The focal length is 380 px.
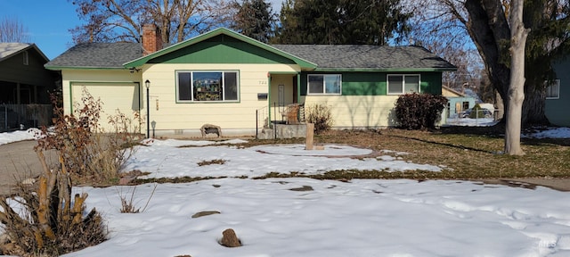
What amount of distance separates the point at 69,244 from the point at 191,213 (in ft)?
4.09

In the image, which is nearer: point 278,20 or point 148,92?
point 148,92

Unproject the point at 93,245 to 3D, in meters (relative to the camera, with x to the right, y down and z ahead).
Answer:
(-1.69, 1.04, 3.33)

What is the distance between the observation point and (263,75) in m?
15.1

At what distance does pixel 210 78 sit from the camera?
1490 centimetres

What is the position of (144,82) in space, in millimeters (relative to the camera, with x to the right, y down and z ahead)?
(-5398, -1765, 14469)

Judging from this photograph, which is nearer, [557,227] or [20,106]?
[557,227]

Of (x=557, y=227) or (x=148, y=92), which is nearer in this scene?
(x=557, y=227)

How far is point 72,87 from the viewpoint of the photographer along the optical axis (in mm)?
16047

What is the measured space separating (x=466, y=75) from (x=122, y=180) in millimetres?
65874

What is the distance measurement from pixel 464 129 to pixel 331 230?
15.3m

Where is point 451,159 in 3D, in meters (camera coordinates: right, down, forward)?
(3.92, 0.73, 8.88)

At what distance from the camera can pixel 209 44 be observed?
14812 mm

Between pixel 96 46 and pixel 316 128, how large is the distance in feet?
38.5

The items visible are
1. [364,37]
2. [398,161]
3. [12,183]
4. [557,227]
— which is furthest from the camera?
[364,37]

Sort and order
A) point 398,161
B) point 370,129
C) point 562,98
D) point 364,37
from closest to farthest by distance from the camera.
point 398,161 → point 370,129 → point 562,98 → point 364,37

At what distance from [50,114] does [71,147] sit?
16.6 m

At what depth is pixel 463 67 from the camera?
5284 cm

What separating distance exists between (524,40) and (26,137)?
55.4 feet

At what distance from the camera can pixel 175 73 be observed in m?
14.7

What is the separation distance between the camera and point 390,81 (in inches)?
688

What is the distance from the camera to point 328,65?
663 inches

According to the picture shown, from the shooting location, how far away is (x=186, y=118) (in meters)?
14.9
